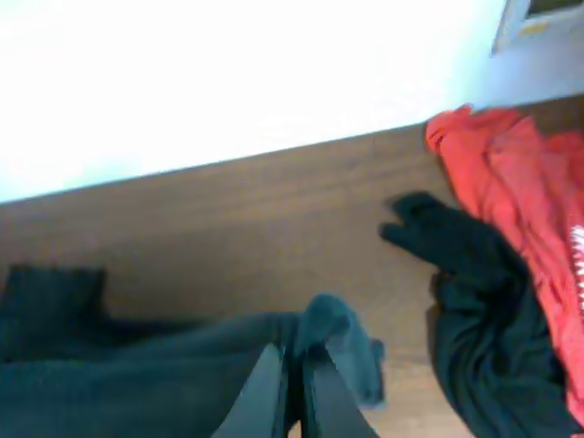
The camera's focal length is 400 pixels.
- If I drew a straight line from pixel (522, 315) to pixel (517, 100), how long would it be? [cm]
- 43 cm.
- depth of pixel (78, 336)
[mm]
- 630 mm.
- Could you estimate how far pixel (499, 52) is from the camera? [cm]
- 63 cm.
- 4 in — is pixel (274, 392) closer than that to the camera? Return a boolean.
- True
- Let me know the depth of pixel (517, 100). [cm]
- 72 cm.
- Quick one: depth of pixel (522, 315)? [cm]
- 49 cm.
